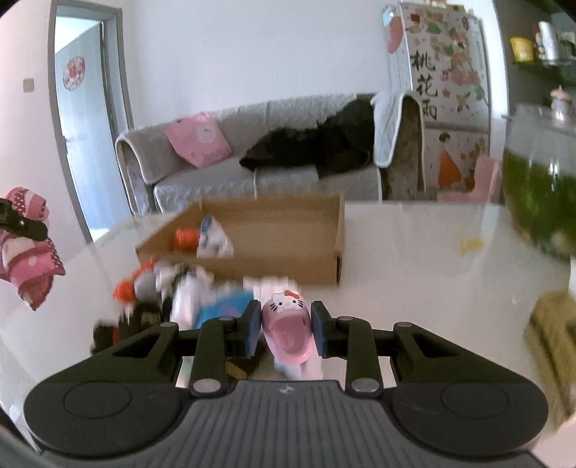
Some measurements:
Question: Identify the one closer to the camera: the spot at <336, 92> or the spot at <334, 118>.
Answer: the spot at <334, 118>

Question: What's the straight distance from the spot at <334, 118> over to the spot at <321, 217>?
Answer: 41.8 inches

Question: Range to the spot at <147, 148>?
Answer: 50.3 inches

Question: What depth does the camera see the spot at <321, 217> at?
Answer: 20.2 inches

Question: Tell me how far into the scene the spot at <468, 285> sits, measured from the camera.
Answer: 11.7 inches

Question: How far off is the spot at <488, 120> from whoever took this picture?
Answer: 40.8 inches

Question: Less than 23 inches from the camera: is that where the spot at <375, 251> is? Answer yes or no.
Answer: yes

